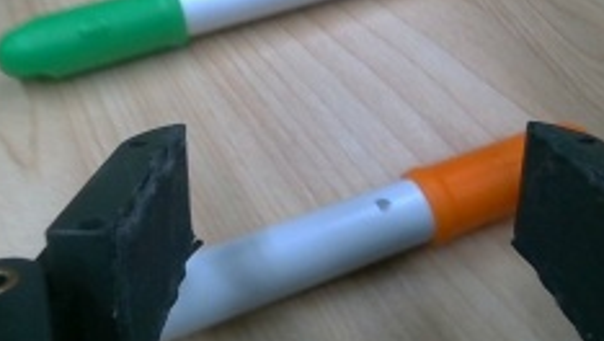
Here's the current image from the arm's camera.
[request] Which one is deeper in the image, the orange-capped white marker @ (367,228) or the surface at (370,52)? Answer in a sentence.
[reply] Between the surface at (370,52) and the orange-capped white marker @ (367,228), the object deeper in the scene is the surface at (370,52).
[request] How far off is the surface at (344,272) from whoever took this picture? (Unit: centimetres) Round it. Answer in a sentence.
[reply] The distance from the camera to the surface at (344,272) is 12 cm.
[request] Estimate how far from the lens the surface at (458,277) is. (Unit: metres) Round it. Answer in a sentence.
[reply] From the lens, the surface at (458,277) is about 0.13 m away.
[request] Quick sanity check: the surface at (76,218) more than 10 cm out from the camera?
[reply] No.
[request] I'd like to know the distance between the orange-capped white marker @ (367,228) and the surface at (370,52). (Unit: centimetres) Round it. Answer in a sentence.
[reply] The estimated distance from the surface at (370,52) to the orange-capped white marker @ (367,228) is 6 cm.
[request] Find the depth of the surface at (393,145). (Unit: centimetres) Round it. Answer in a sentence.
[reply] Seen from the camera, the surface at (393,145) lies at a depth of 14 cm.
